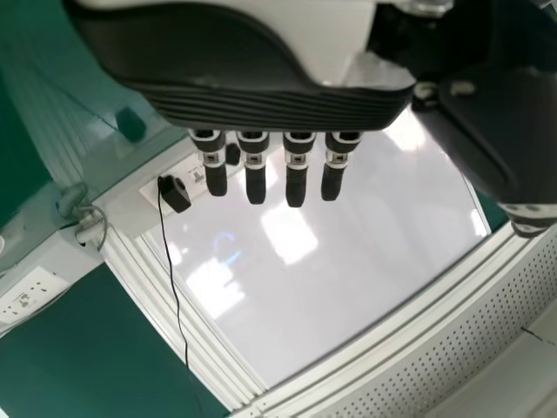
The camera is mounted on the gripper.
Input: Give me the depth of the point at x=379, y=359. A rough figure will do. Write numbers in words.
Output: seven hundred thirty-four millimetres
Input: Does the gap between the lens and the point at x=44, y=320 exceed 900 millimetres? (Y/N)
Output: N
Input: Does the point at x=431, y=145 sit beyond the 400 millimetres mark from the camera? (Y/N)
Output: Y
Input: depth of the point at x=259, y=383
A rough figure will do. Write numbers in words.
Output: six hundred ninety-six millimetres
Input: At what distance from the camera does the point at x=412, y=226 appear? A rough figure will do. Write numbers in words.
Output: seven hundred eight millimetres
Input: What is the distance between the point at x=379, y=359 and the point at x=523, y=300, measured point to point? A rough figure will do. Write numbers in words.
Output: four hundred ninety millimetres
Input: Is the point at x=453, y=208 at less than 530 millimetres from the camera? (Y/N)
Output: N
